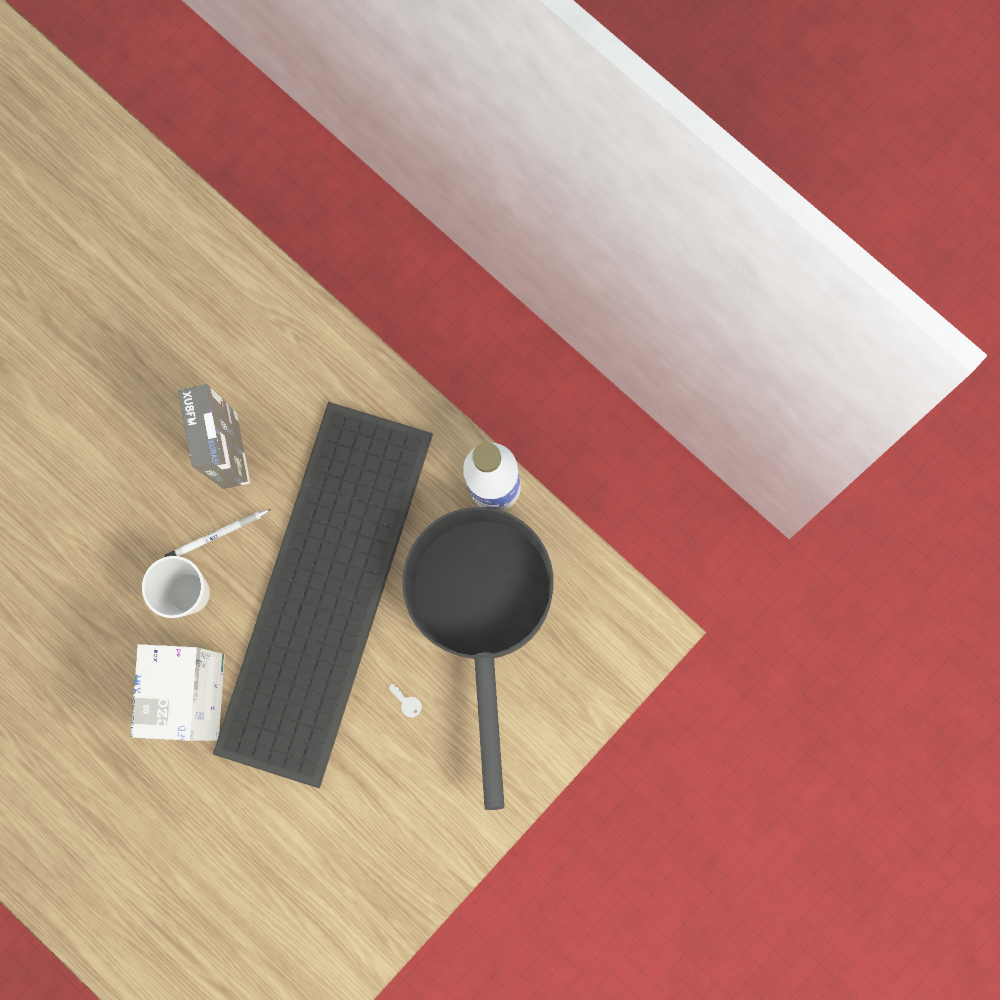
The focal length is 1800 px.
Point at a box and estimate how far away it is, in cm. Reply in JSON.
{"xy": [177, 693], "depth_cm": 194.5}
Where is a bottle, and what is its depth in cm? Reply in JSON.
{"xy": [492, 476], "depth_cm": 194.1}
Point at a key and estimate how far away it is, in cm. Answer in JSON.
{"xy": [407, 702], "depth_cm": 209.4}
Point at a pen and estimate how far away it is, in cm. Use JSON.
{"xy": [217, 533], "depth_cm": 212.3}
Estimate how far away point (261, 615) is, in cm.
210.3
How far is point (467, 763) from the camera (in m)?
2.085
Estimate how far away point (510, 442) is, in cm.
285.7
